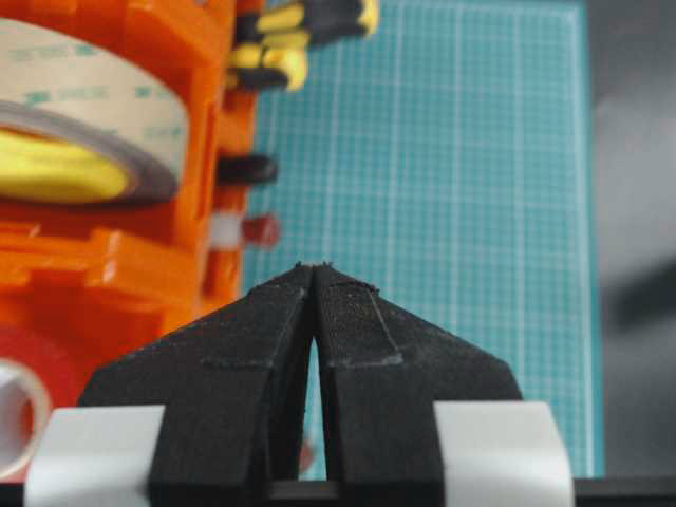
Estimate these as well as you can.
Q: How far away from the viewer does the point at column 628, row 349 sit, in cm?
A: 50.1 cm
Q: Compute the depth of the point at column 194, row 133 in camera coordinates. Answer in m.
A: 0.267 m
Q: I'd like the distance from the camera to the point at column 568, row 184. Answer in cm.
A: 53.2 cm
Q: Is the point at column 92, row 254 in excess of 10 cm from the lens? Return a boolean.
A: true
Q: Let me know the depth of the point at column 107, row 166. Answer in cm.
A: 25.1 cm
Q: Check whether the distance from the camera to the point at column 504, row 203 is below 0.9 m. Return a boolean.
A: true
